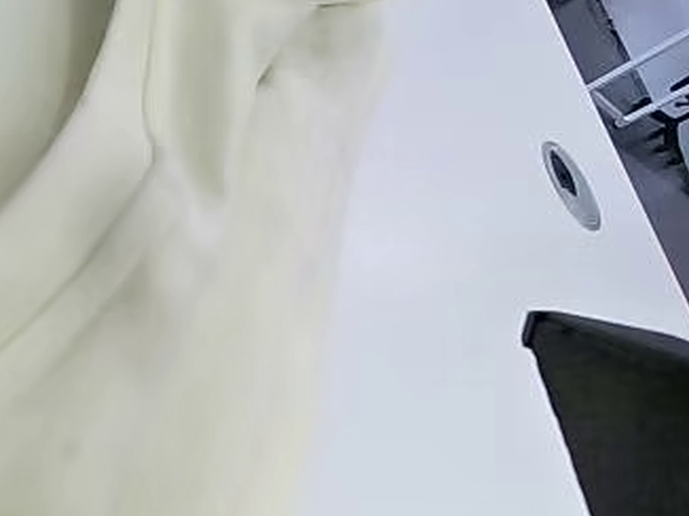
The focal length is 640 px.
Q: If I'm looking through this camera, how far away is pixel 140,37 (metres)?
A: 0.135
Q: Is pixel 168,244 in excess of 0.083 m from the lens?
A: Yes.
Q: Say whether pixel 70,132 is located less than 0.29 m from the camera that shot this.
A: Yes.
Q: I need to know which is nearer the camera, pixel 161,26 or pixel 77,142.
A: pixel 77,142
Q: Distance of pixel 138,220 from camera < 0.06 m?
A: No.
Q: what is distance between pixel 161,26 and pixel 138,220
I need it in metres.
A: 0.054
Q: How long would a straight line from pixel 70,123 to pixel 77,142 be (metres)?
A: 0.007
